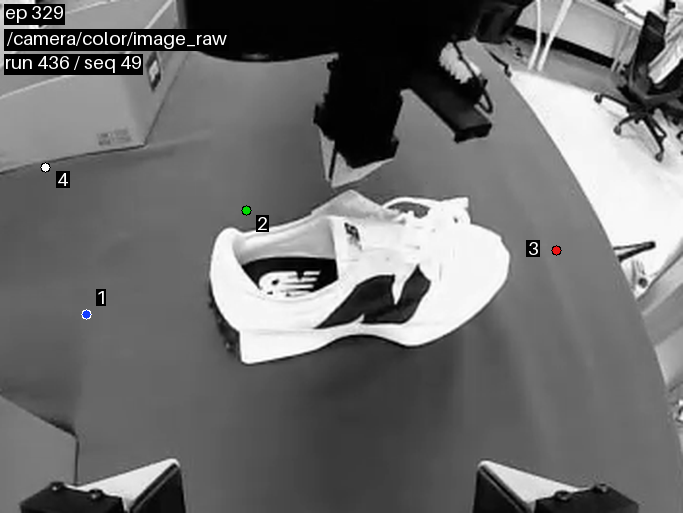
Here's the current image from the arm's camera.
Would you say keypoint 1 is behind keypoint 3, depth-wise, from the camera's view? No
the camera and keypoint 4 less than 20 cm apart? No
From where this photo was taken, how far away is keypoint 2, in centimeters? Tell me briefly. 46.2 cm, roughly.
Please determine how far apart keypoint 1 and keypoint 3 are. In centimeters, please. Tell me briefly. 55.8 cm
